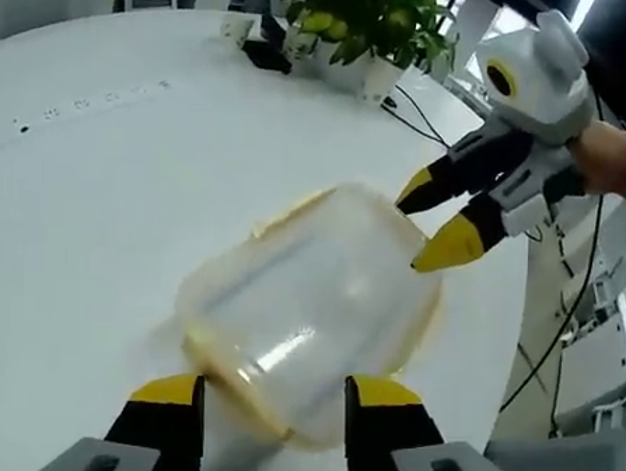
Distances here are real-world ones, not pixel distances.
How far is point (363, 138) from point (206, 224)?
1.067 feet

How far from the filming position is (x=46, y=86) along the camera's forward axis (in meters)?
0.26

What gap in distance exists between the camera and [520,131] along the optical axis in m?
0.18

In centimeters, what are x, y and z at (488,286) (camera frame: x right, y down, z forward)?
(25.4, 7.1, 36.9)

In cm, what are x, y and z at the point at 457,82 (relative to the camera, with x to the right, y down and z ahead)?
(146.1, -148.6, 238.5)

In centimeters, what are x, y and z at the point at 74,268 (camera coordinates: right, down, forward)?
(-17.1, 2.4, 16.3)

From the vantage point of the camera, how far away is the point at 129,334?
0.16m

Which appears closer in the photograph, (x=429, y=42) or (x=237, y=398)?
(x=237, y=398)

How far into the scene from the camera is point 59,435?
0.311ft

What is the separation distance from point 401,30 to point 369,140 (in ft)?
0.79

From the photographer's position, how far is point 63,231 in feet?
0.57

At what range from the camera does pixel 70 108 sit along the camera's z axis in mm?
251

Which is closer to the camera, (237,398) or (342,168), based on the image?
(237,398)

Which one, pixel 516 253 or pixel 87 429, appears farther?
pixel 516 253

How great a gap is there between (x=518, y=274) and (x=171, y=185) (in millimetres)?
561

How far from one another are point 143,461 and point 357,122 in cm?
53.6

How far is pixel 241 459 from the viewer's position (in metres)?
0.14

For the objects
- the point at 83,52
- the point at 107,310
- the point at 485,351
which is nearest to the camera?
the point at 107,310

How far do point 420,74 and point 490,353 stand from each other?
146.8 centimetres

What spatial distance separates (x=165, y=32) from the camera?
0.50 metres

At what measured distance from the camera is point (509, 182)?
0.16 m

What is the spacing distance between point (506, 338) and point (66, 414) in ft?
1.52

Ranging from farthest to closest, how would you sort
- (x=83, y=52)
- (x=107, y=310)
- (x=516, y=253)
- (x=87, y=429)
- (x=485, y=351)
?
1. (x=516, y=253)
2. (x=83, y=52)
3. (x=485, y=351)
4. (x=107, y=310)
5. (x=87, y=429)
